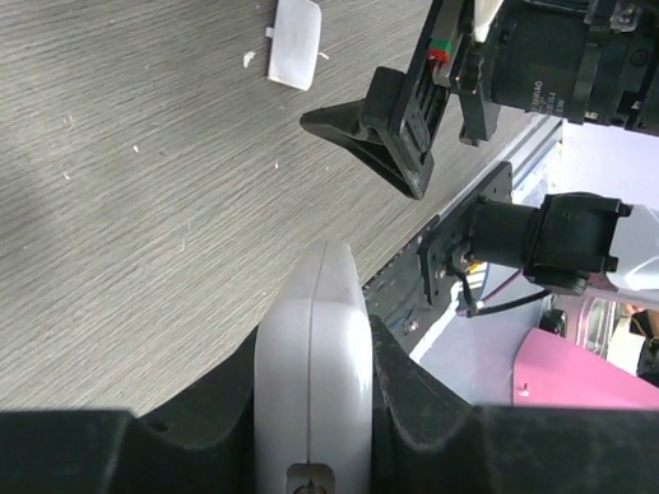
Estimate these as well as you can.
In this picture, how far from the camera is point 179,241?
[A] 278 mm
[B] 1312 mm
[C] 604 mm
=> A
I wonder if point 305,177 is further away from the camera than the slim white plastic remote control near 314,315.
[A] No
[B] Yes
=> B
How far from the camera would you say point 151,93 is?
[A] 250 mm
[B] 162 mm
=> A
